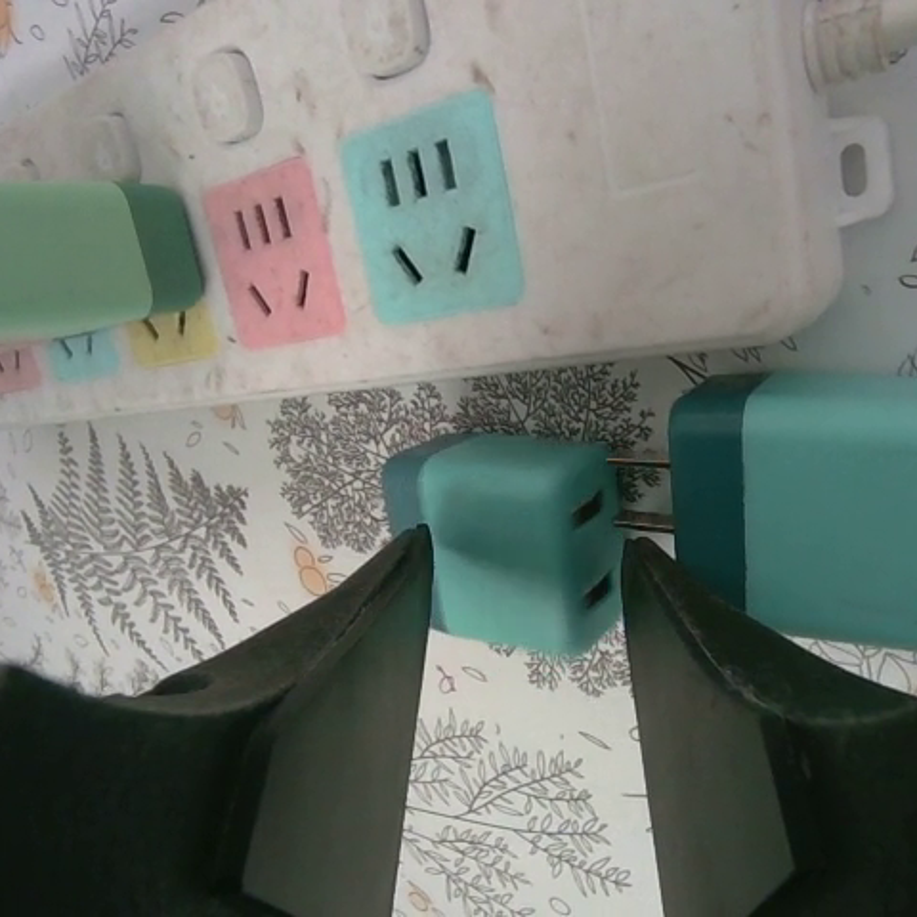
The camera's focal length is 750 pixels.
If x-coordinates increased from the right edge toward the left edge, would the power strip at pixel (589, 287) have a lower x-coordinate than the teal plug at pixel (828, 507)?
no
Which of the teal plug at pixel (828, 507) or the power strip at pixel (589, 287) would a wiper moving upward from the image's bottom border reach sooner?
the teal plug
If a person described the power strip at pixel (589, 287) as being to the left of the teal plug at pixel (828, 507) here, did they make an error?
no
